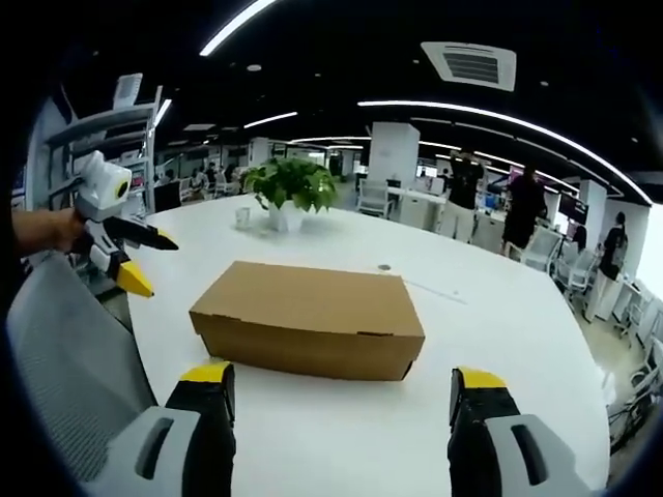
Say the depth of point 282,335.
Maybe 238 millimeters.
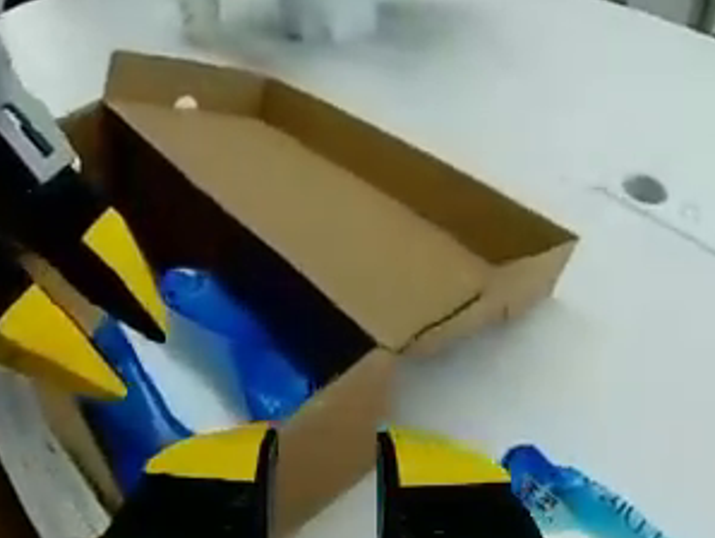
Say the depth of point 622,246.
Maybe 324 millimeters.
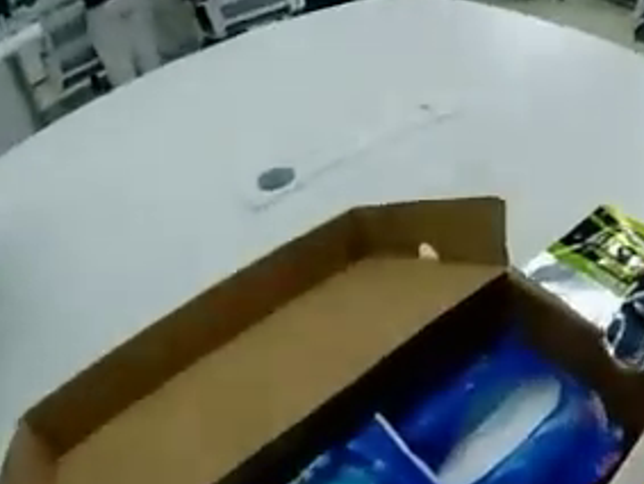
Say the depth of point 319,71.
Maybe 725 millimeters.
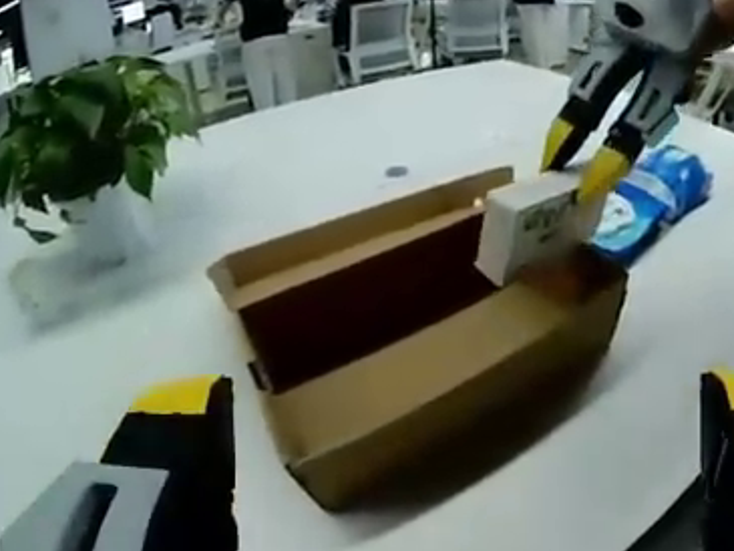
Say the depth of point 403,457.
Maybe 280 millimeters.
